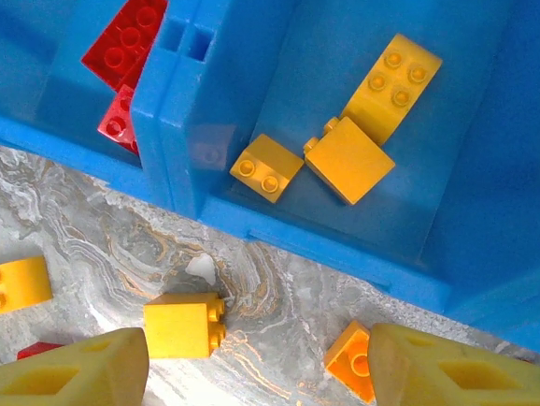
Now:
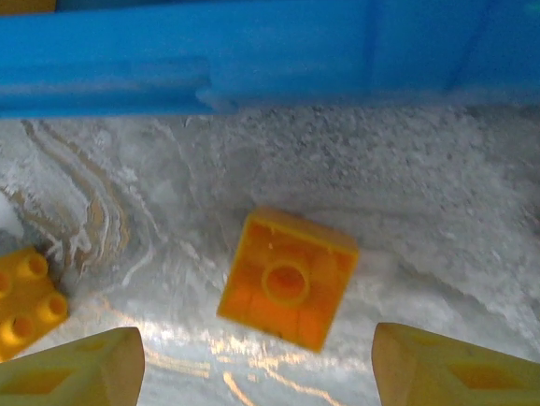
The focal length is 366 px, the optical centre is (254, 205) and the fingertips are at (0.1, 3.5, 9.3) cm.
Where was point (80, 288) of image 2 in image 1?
[234, 325]
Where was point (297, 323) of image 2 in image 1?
[361, 386]
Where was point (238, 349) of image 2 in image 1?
[311, 389]
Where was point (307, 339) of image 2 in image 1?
[364, 396]
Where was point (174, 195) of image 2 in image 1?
[309, 296]
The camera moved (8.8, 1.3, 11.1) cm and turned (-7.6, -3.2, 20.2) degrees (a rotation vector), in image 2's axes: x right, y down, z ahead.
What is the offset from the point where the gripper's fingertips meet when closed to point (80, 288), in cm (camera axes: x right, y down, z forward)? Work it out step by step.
Same point in image 1: (234, 325)
Lens distortion: small
Corrected for the turn = (234, 325) rotated by (7.6, 3.2, -20.2) degrees = (287, 270)
Shift in x = 287 - 80 = 207 px
Pixels from centre = 287 - 254 = 33 px
Depth = (focal length · move right - pixels from centre · move ahead) / shift = (366 · 8.8 - 33 · 11.1) / 207 = (3220.8 - 366.3) / 207 = 2854.5 / 207 = 13.8 cm
Right of the camera = (x - centre x) · depth / focal length = (80 - 254) · 13.8 / 366 = -6.6 cm
Down from the camera = (y - centre y) · depth / focal length = (288 - 205) · 13.8 / 366 = 3.1 cm
From the fingertips = (right, down, depth) - fingertips = (-6.6, 3.1, 13.8) - (0.1, 3.5, 9.3) = (-6.7, -0.4, 4.5) cm
Would the fingertips close on that exact spot? no
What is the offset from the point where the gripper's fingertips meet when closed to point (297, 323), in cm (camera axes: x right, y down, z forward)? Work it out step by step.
Same point in image 1: (361, 386)
Lens distortion: small
Corrected for the turn = (361, 386) rotated by (7.6, 3.2, -20.2) degrees = (424, 284)
Shift in x = 424 - 297 = 127 px
Pixels from centre = 424 - 254 = 170 px
Depth = (focal length · move right - pixels from centre · move ahead) / shift = (366 · 8.8 - 170 · 11.1) / 127 = (3220.8 - 1887) / 127 = 1333.8 / 127 = 10.5 cm
Right of the camera = (x - centre x) · depth / focal length = (297 - 254) · 10.5 / 366 = 1.2 cm
Down from the camera = (y - centre y) · depth / focal length = (323 - 205) · 10.5 / 366 = 3.4 cm
From the fingertips = (right, down, depth) - fingertips = (1.2, 3.4, 10.5) - (0.1, 3.5, 9.3) = (1.1, -0.1, 1.2) cm
Would the fingertips close on that exact spot? maybe
